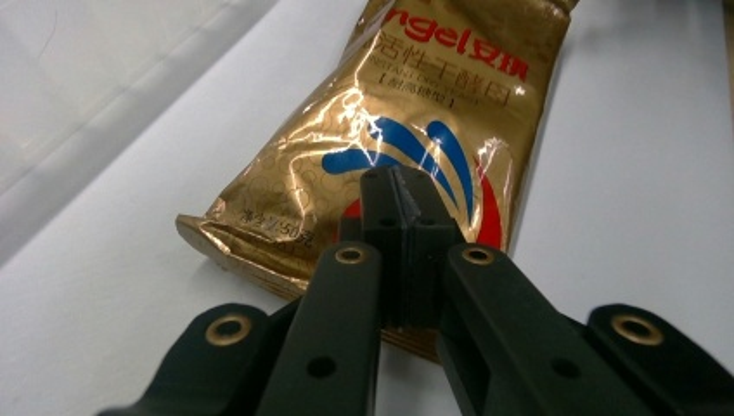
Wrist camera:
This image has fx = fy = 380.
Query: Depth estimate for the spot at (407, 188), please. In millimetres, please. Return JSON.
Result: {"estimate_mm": 90}
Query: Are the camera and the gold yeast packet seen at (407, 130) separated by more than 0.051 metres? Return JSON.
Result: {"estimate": true}
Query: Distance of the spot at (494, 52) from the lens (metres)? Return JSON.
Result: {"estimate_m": 0.130}
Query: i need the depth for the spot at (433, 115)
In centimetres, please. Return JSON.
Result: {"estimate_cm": 11.7}
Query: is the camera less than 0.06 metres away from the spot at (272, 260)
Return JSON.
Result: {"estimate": false}
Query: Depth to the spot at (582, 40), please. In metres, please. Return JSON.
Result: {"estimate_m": 0.193}
